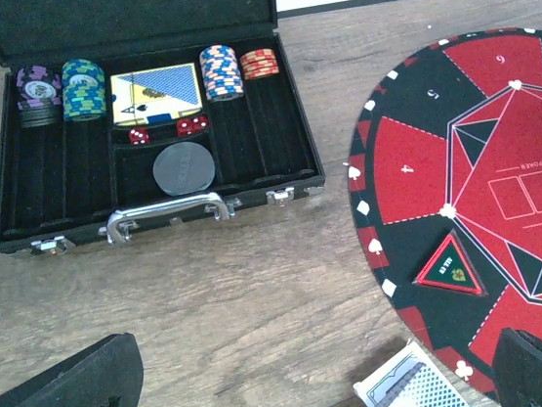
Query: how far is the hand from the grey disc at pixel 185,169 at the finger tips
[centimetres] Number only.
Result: 32.6
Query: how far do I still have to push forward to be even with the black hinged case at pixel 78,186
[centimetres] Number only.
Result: 28.0
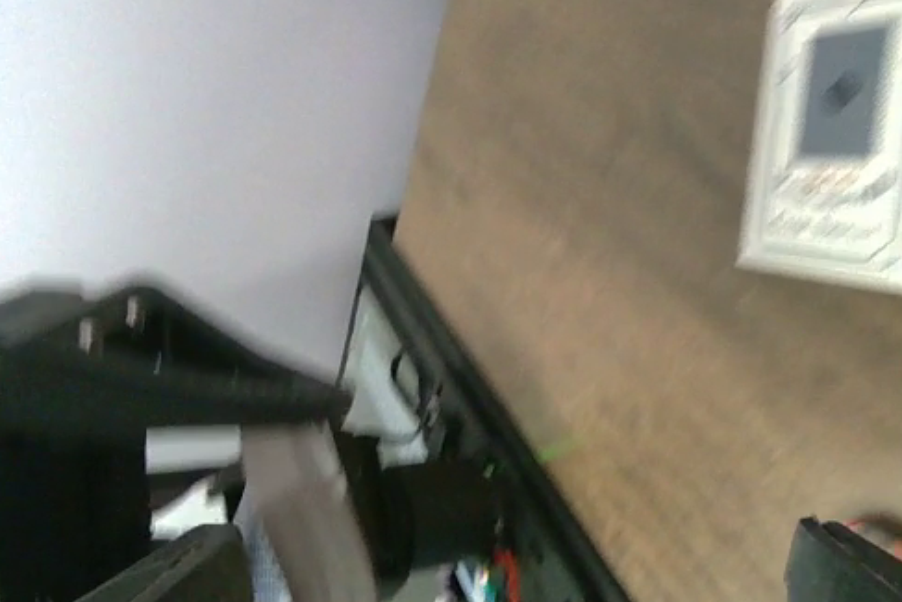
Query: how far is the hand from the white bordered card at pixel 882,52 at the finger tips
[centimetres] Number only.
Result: 18.6
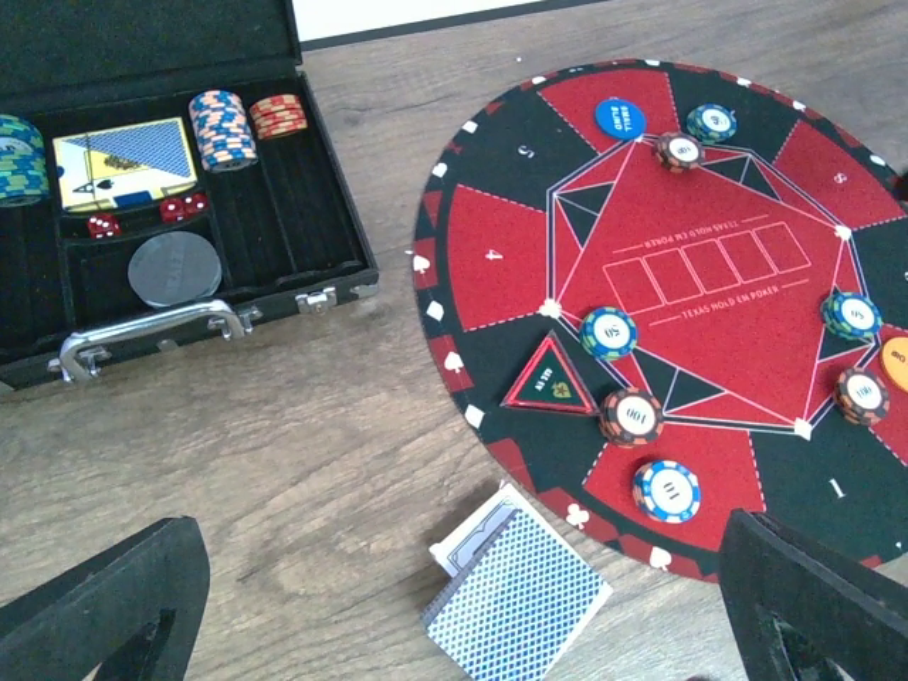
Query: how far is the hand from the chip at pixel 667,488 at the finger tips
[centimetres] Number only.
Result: 30.8
